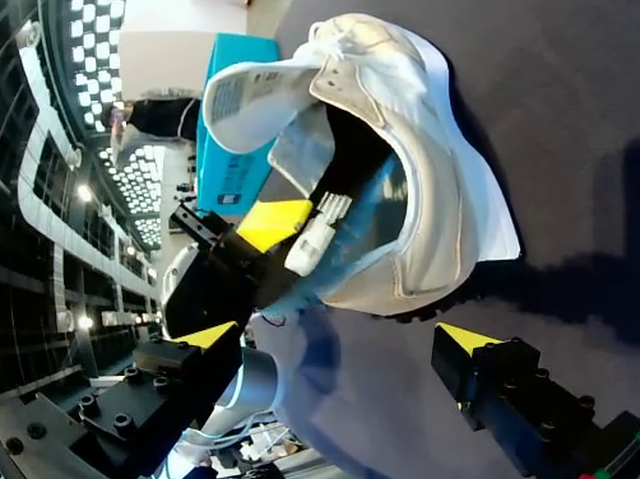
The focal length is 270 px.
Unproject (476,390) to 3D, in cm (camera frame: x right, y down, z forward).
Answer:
(4.8, 4.8, 6.4)

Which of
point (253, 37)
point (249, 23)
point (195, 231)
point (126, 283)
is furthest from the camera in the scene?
point (126, 283)

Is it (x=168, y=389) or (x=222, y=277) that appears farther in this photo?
(x=222, y=277)

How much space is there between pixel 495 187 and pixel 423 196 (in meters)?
0.072

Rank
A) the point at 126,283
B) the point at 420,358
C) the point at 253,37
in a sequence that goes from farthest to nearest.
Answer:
the point at 126,283 > the point at 253,37 > the point at 420,358

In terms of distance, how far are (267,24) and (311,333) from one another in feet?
13.741

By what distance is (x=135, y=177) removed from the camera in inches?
226.68

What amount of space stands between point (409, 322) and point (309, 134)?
0.602 feet

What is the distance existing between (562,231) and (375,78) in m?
0.145

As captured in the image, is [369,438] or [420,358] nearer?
[420,358]

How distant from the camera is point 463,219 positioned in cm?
12.5

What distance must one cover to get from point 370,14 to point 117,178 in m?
7.711

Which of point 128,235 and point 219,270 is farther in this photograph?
point 128,235

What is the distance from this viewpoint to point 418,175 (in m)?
0.115

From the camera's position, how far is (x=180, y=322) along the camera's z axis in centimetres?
18.3

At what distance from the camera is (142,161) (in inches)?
222.99

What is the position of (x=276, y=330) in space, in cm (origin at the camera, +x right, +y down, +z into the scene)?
(-10.5, 21.5, 60.2)

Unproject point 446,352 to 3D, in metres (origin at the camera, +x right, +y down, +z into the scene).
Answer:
(0.049, 0.045, 0.090)

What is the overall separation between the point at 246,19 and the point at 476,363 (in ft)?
19.180

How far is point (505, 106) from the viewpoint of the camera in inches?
5.17

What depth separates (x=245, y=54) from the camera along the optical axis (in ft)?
1.440

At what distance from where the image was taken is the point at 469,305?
176 mm

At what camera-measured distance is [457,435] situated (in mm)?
178
